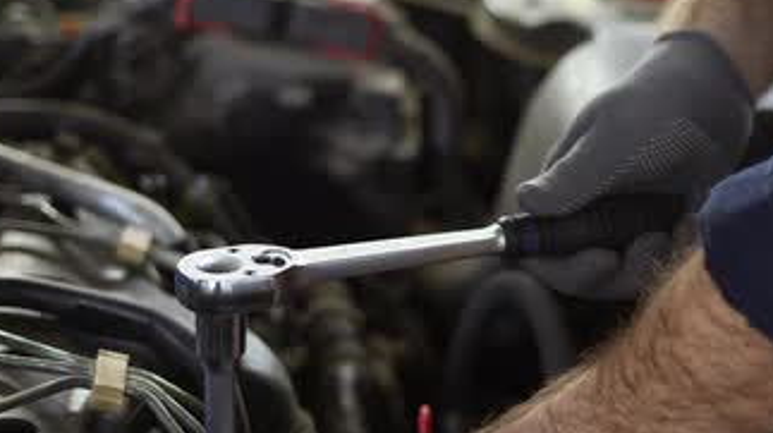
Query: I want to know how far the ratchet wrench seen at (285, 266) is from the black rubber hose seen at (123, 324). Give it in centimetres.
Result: 15.6
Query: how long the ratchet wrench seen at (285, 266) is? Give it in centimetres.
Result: 25.5
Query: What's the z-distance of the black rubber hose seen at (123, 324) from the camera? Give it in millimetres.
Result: 1251
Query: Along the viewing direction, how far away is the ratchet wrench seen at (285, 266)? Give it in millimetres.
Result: 1137
